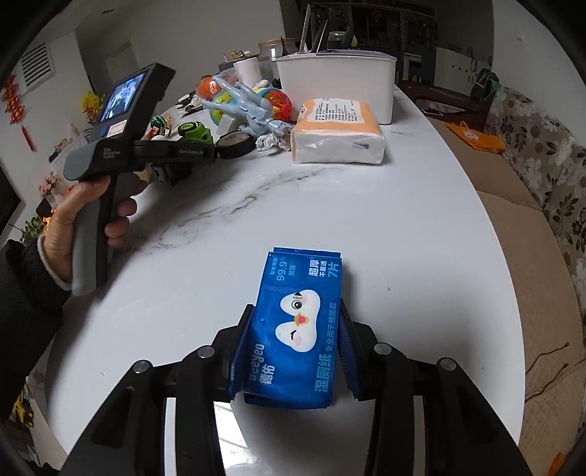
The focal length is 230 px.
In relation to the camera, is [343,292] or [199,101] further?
[199,101]

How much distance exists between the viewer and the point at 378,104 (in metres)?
0.244

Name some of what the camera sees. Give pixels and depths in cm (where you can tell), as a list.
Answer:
- crumpled white paper ball (269, 140): 22.7 cm
- tape roll (234, 144): 24.1 cm
- white bin (337, 84): 23.0 cm
- white marble table (366, 219): 16.8 cm
- sofa (531, 182)
- orange tissue pack (337, 131): 18.8 cm

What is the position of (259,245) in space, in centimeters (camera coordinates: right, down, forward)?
(-2.7, -0.6, 16.6)

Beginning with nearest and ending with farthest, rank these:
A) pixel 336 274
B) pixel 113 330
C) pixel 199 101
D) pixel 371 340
pixel 371 340
pixel 336 274
pixel 113 330
pixel 199 101

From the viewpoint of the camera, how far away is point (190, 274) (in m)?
0.158

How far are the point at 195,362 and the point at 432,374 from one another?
0.283ft

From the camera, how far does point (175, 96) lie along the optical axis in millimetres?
2411

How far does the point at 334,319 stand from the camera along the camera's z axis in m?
0.098

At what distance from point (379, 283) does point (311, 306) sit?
0.058 metres

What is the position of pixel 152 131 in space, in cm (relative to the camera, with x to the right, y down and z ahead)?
(-28.9, -24.8, 33.8)

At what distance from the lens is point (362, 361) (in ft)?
0.230

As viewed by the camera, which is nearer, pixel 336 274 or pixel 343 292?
pixel 336 274

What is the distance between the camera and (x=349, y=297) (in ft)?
0.437

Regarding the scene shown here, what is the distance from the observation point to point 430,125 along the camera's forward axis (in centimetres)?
27.0

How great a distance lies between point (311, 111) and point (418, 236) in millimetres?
172

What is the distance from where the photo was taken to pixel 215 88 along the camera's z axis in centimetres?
43.7

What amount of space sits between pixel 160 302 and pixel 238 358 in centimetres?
10.8
